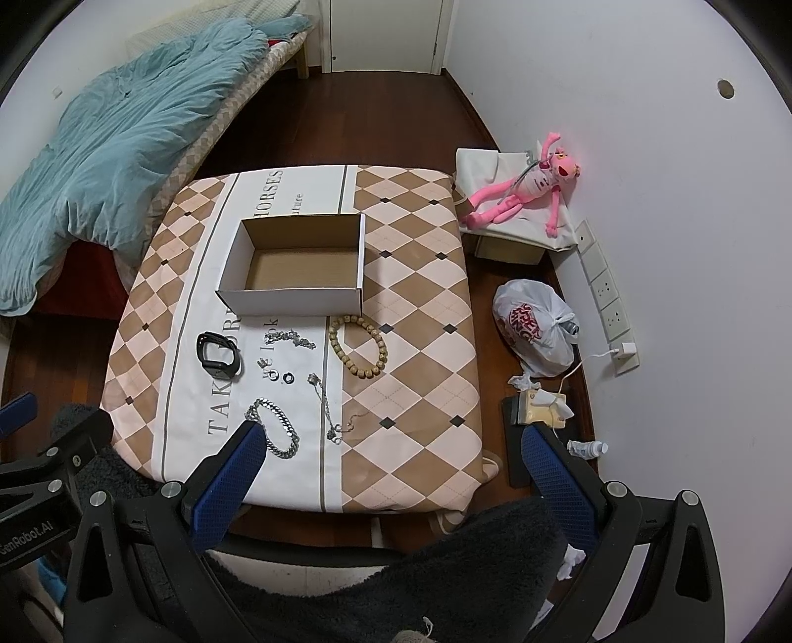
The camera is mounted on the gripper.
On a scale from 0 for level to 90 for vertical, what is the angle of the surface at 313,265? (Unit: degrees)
1
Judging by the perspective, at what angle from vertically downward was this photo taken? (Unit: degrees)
26
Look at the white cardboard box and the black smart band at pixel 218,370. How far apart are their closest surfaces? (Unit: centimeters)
3.4
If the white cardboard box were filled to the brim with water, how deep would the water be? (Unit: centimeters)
6.8
